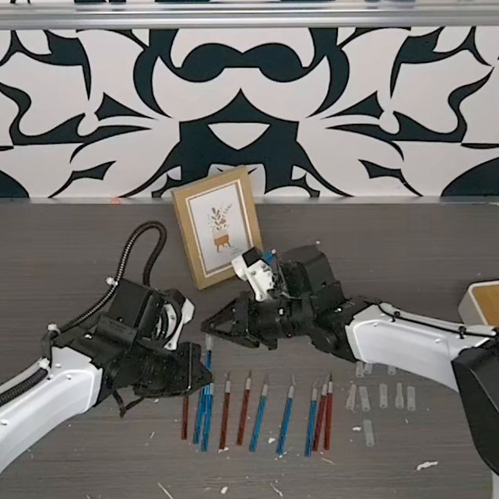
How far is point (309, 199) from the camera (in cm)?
126.6
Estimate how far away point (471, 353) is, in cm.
54.3
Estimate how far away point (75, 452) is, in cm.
90.0
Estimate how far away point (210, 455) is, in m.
0.899
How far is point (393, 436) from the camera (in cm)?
92.6
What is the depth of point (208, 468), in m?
0.892
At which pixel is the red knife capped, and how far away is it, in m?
(240, 429), 0.922 m
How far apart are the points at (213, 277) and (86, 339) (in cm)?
46.0
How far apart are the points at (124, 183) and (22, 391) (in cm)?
75.7
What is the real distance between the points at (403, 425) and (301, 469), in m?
0.181
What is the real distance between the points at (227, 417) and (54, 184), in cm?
62.8
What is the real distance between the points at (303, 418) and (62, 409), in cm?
47.6
